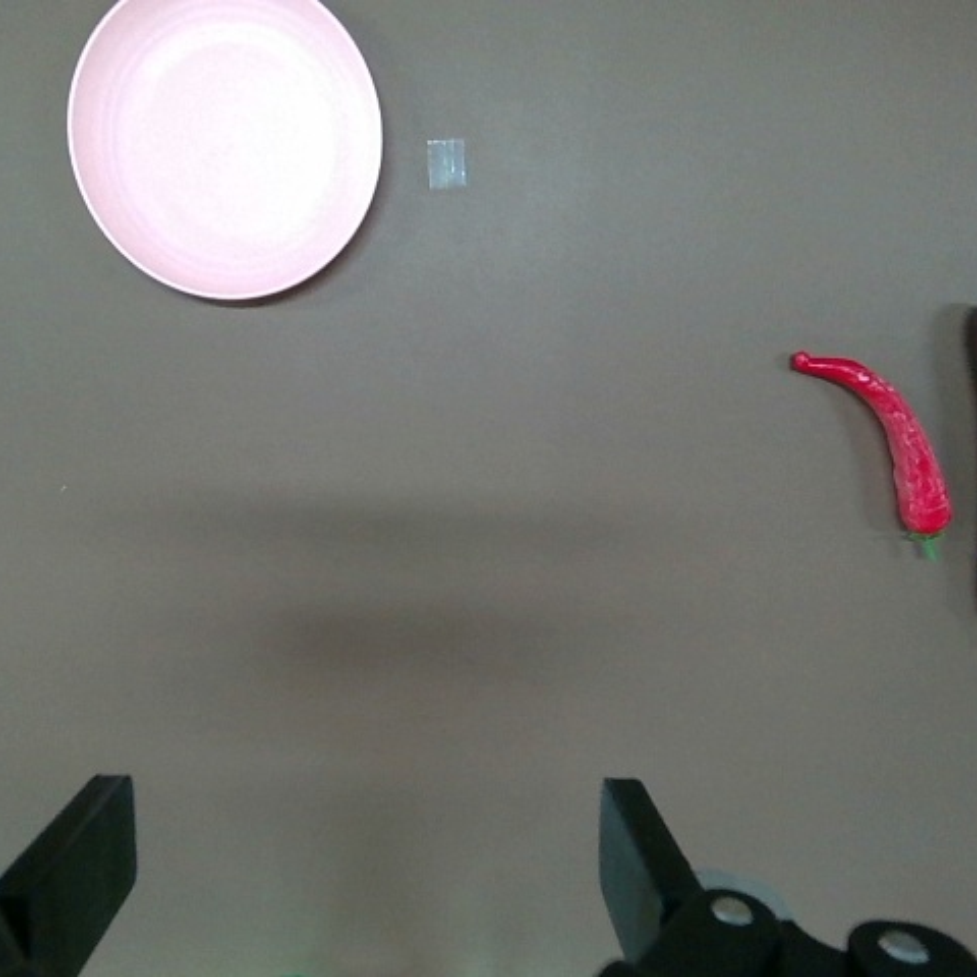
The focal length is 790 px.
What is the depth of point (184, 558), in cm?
57.3
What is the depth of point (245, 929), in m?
0.634
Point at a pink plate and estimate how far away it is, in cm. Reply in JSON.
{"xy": [224, 143], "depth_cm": 51.1}
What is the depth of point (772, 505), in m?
0.559
